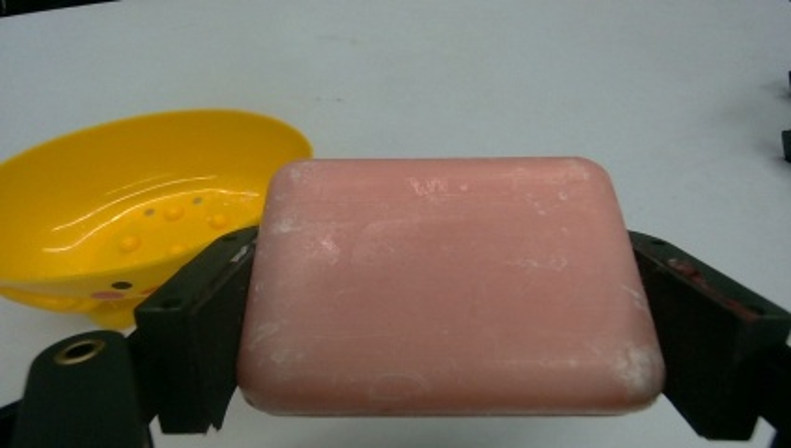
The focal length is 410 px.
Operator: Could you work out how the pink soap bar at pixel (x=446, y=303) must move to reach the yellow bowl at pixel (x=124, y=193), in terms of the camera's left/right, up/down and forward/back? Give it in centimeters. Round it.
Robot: 13 cm left / 3 cm up / 10 cm forward.
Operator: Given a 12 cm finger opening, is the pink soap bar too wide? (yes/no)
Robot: No.
